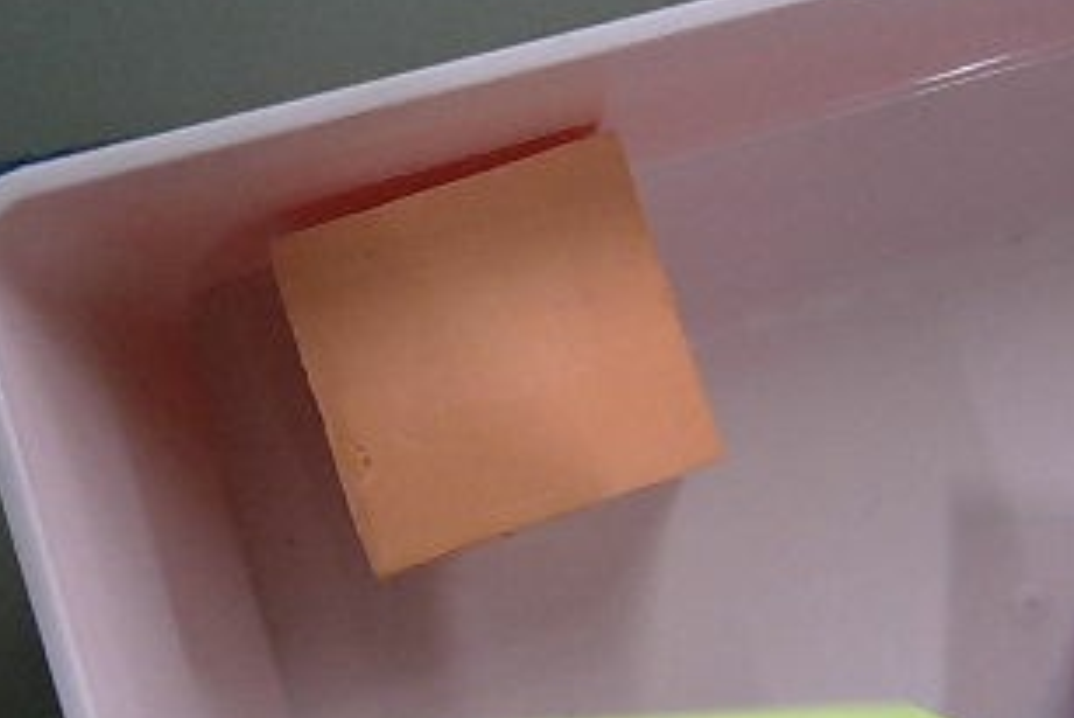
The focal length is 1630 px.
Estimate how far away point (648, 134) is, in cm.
31.1
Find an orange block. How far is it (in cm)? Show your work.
Position in the image: (491, 341)
Edge pixels: (324, 409), (670, 296)
Apparent span = √((670 − 324)² + (409 − 296)²) = 364 px
Actual span ≈ 6.1 cm
Depth = focal length × actual span / apparent span = 1630 × 6.1 / 364 = 27.3 cm
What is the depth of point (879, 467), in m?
0.343
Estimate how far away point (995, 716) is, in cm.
34.2
